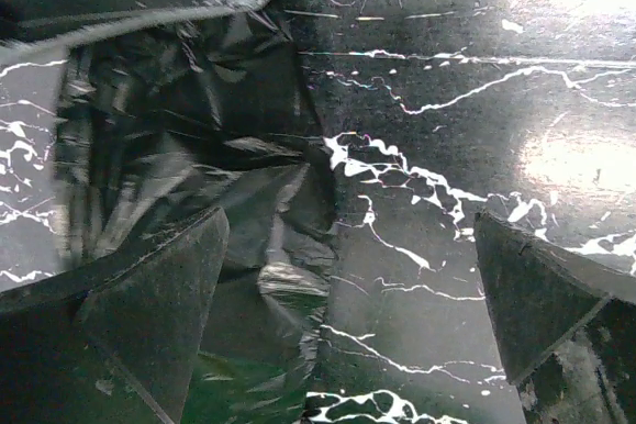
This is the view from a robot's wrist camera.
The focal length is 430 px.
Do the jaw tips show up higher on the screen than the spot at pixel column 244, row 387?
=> yes
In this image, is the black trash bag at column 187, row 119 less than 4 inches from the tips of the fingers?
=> yes
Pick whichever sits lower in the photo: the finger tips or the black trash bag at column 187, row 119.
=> the finger tips
